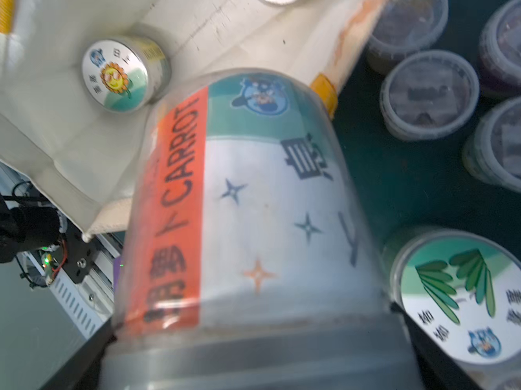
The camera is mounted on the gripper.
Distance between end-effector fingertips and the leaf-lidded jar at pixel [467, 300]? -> About 0.171 m
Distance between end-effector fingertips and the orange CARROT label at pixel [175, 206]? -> About 0.054 m
